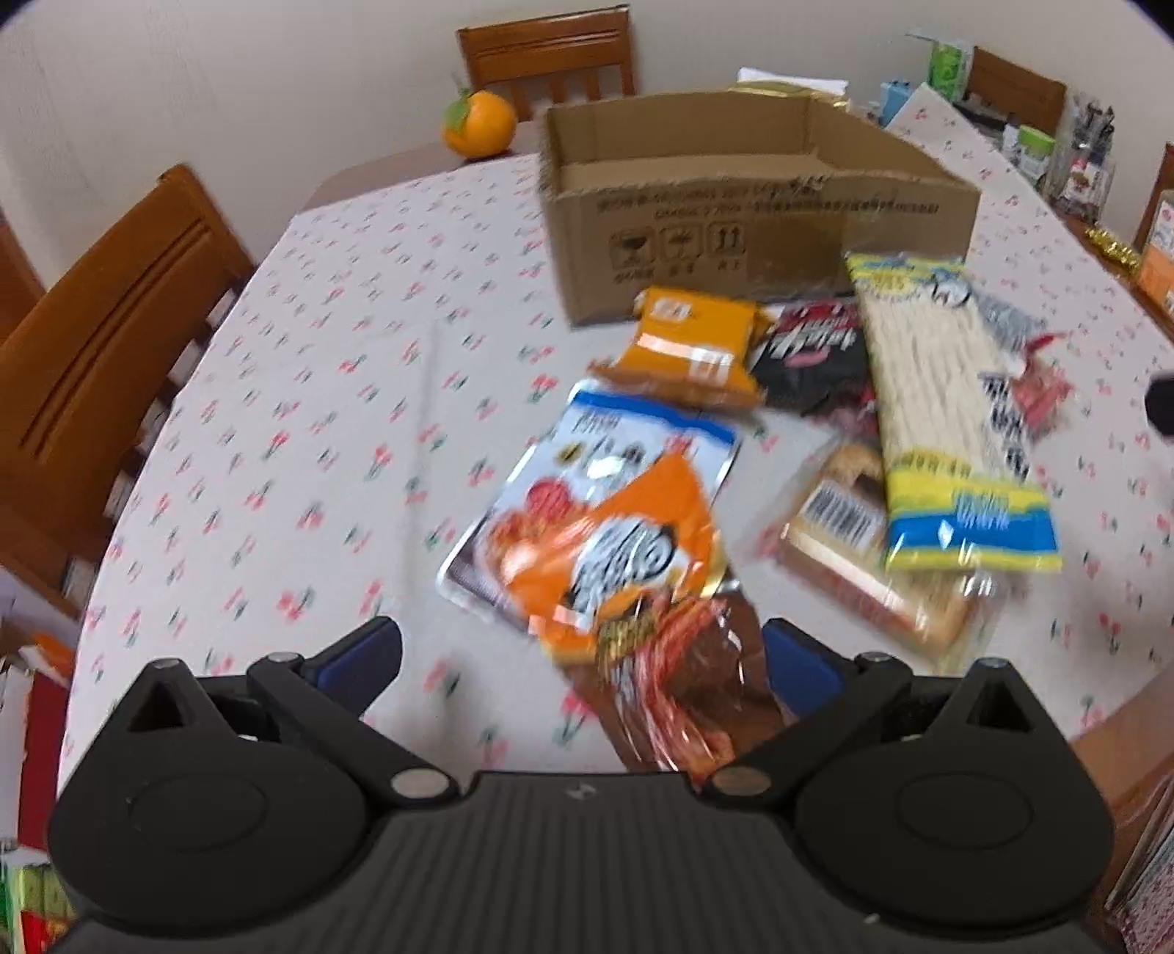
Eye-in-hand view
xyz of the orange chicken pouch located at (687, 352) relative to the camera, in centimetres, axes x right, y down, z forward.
(4.4, -5.8, 21.9)
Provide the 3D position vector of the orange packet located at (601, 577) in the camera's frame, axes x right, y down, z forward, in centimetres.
(0.7, 2.8, 18.1)
